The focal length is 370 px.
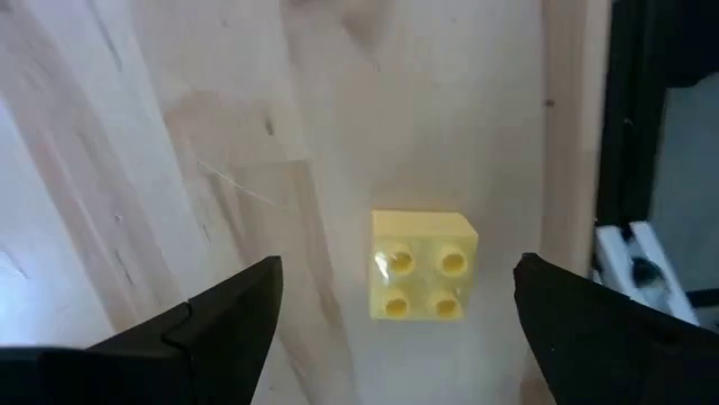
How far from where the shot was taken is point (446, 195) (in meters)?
0.128

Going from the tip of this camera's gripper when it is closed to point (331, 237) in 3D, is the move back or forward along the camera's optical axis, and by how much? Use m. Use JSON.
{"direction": "forward", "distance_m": 0.023}

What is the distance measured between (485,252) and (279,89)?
93 mm

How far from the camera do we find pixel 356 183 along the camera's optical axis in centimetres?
12.6

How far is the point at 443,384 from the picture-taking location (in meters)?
0.160

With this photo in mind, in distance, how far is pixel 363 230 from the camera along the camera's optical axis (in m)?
0.132

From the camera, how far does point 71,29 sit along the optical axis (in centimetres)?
10.6

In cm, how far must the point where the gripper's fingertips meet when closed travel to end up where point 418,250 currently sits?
1.1

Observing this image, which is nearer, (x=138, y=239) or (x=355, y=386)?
(x=138, y=239)

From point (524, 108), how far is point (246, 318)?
0.104m

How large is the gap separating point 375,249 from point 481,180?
0.045 metres

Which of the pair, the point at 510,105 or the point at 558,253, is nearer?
the point at 510,105

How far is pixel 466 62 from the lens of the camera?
113 mm

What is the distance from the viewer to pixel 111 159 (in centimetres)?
11.9

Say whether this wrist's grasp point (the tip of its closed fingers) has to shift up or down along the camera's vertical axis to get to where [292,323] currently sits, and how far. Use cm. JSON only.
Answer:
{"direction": "down", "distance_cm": 2.8}

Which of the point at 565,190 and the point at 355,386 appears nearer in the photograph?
the point at 565,190

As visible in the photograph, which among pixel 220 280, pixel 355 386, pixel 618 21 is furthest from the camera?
pixel 355 386

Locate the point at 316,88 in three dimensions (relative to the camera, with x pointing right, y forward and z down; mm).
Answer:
(-15, 114, -37)

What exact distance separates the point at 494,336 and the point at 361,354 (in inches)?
2.22

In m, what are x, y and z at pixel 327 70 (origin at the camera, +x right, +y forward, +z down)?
(-0.011, 0.112, -0.042)

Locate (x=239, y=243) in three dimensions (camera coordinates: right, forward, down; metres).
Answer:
(-0.045, 0.132, 0.014)

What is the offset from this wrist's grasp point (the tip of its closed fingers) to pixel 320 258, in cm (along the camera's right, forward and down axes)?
(-2.6, 2.6, 0.0)

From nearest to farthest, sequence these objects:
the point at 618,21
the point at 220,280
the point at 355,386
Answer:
the point at 618,21
the point at 220,280
the point at 355,386

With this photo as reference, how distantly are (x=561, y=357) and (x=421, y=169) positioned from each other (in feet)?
0.223

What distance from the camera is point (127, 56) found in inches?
4.29

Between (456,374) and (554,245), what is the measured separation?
70 mm

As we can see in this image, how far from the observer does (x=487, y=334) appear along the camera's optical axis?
15.1 centimetres
